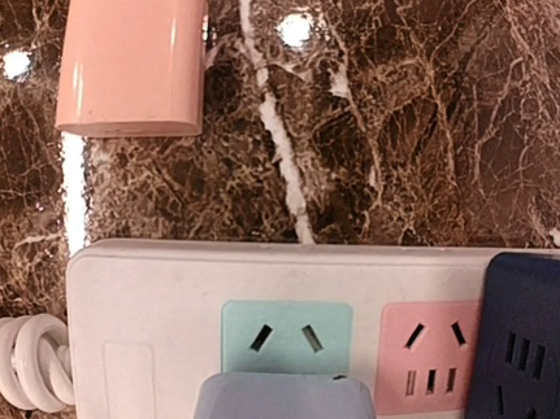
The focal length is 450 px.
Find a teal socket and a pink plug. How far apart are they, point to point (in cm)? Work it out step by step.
Teal socket: at (286, 337), depth ~ 11.1 cm
Pink plug: at (131, 57), depth ~ 10.9 cm
Gap in the image plane ~ 8.5 cm
Depth gap = 11.1 - 10.9 = 0.2 cm
Distance = sqrt(gap in the image plane**2 + depth gap**2) = sqrt(8.5**2 + 0.2**2) = 8.5 cm
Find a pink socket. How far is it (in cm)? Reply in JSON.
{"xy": [433, 347], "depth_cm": 11.5}
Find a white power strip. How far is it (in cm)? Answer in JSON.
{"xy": [142, 314], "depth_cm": 10.9}
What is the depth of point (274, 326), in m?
0.110
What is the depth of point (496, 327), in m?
0.105
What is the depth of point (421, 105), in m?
0.143
